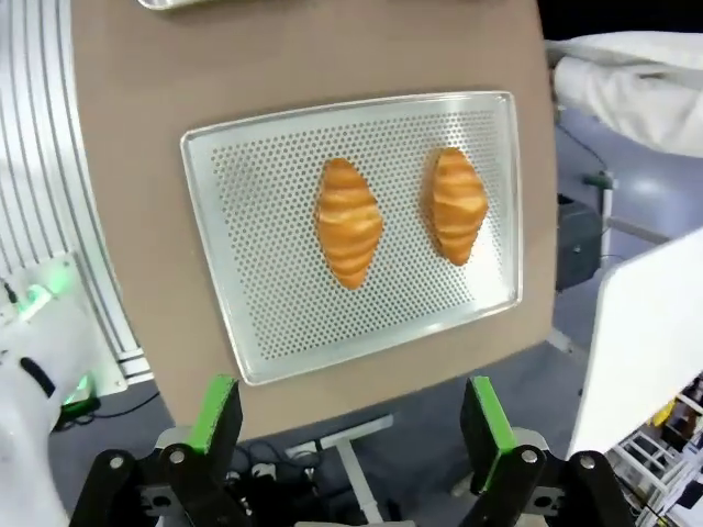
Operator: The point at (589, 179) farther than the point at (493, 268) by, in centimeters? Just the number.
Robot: 107.0
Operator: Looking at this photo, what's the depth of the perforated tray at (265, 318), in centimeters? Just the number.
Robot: 46.3
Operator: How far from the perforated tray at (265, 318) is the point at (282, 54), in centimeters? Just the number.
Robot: 30.2
